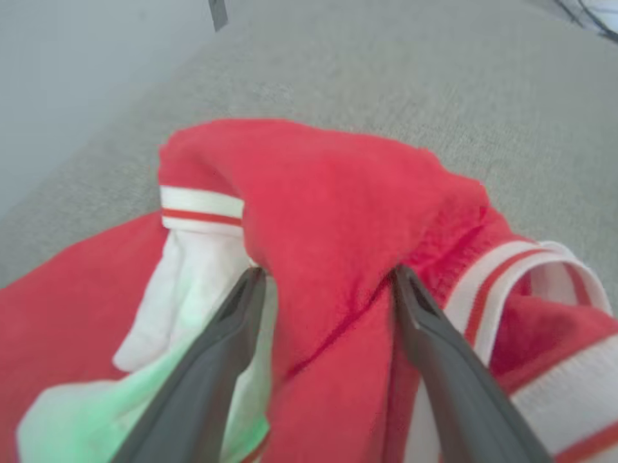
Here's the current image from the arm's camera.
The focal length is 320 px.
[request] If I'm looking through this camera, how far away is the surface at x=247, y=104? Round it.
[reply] Looks like 23 cm.
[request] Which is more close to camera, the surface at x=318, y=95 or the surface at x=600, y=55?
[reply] The surface at x=318, y=95 is closest.
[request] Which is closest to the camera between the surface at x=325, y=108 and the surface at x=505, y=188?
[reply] Going with the surface at x=505, y=188.
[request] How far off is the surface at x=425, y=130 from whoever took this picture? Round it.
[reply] Somewhere near 21 cm.
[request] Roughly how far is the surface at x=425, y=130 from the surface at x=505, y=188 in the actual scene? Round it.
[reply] Around 7 cm.
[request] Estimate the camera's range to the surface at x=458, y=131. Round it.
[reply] 21 cm or so.
